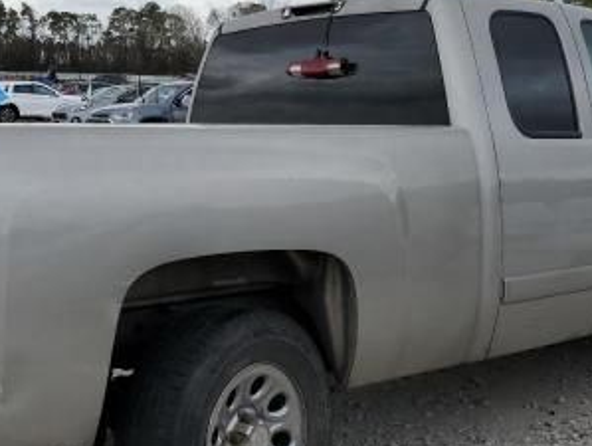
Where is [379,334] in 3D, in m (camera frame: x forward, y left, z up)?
(3.48, -0.29, -0.38)

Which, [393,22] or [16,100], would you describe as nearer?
[393,22]

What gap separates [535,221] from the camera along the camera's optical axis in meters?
3.95

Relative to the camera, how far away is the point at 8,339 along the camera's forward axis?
8.34ft

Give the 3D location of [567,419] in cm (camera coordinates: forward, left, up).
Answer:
(479, -128, -93)

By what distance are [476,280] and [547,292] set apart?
47cm

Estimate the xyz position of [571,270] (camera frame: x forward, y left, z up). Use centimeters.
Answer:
(413, -111, -19)

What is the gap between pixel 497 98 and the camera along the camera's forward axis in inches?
156

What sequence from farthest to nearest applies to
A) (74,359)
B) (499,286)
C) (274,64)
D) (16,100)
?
(16,100)
(274,64)
(499,286)
(74,359)

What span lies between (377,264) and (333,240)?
23 cm

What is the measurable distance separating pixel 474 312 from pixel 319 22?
1472 mm

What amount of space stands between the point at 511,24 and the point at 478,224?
0.99 meters

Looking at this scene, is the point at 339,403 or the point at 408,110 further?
the point at 339,403

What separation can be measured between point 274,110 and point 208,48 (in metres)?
0.74

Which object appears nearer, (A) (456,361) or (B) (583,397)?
(A) (456,361)

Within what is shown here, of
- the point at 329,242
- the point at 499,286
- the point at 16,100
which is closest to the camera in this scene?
the point at 329,242

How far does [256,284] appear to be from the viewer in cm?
338

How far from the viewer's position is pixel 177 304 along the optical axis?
3209 mm

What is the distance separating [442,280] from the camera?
3618mm

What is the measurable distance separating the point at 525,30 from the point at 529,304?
1156 millimetres

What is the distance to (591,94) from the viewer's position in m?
4.42

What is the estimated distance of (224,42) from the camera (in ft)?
16.1

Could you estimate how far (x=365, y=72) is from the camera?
4171 millimetres
